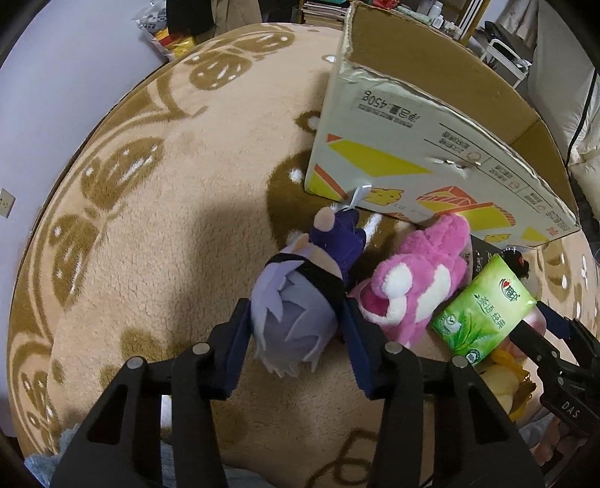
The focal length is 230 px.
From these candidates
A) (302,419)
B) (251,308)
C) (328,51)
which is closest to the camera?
(251,308)

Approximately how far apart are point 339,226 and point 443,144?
7.8 cm

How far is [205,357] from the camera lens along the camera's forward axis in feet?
0.228

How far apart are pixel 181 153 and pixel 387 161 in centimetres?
16.9

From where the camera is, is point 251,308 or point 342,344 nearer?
point 251,308

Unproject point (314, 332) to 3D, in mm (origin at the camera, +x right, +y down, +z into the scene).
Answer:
(8, 40, 101)

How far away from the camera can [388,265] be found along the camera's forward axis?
4.36 inches

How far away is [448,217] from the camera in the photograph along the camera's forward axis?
135 millimetres

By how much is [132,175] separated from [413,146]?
0.735ft

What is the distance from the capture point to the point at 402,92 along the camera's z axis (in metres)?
0.066

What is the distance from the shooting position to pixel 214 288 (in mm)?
145

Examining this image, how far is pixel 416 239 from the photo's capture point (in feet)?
0.445

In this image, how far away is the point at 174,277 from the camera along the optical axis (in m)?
0.144

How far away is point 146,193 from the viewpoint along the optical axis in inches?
6.38

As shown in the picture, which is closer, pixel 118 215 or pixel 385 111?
pixel 385 111

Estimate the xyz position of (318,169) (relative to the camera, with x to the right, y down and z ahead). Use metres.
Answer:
(0.013, -0.046, 0.134)

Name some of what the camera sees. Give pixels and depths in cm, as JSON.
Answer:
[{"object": "pink plush bear", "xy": [416, 285], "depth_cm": 11.4}, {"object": "purple-haired doll", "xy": [296, 319], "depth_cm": 9.9}, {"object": "green tissue pack", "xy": [484, 319], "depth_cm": 11.6}, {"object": "big cardboard box", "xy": [413, 150], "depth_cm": 9.5}]

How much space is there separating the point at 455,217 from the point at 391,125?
89mm
